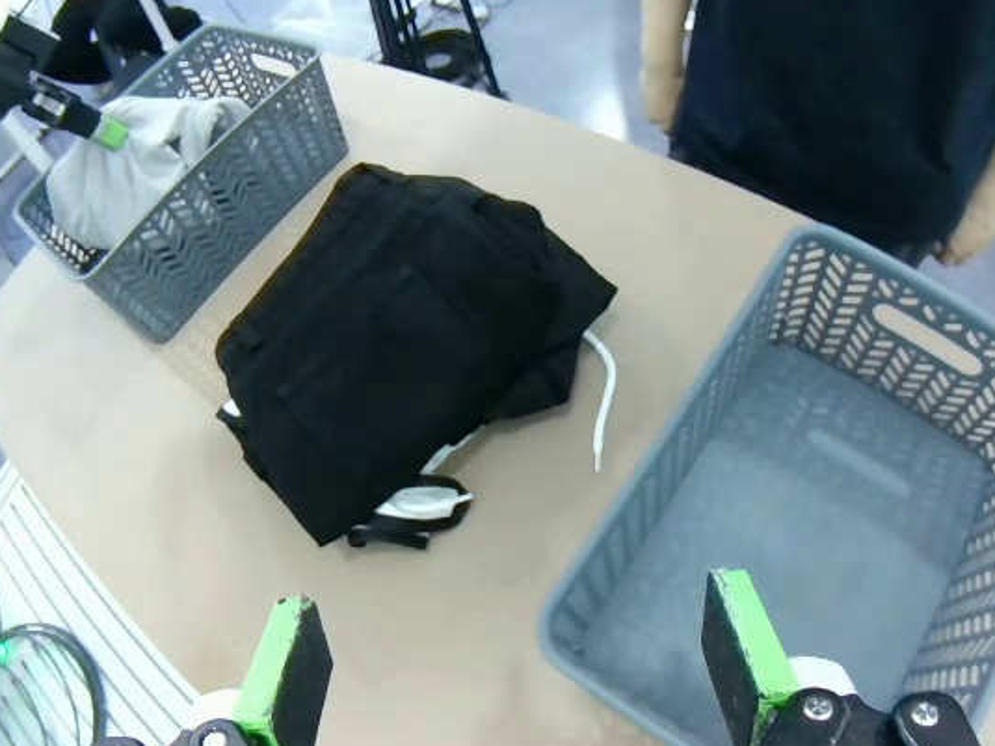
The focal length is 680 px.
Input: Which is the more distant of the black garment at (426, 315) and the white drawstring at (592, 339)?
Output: the white drawstring
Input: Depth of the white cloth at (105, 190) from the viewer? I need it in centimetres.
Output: 49.0 centimetres
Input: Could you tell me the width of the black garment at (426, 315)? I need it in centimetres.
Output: 25.9 centimetres
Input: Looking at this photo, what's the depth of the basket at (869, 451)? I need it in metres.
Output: 0.448 metres
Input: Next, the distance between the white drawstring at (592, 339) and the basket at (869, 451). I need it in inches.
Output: 8.8 inches
